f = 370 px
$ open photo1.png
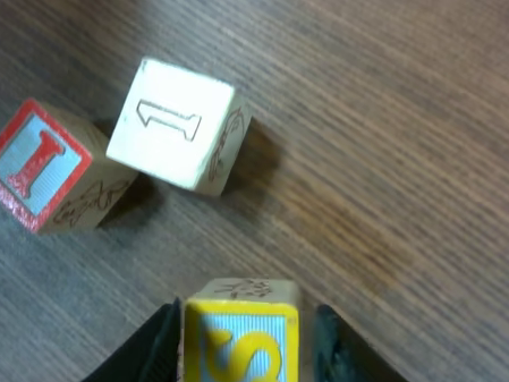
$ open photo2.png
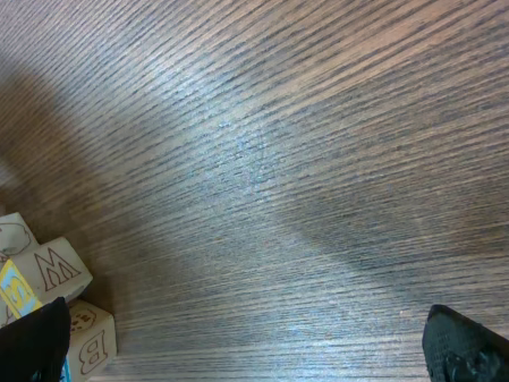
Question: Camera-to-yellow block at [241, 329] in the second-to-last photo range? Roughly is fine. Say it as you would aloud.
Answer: Three inches.

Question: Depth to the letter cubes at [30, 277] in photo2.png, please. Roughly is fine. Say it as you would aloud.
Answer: Seven inches.

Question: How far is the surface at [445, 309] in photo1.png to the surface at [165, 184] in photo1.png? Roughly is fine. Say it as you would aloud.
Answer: Four inches.

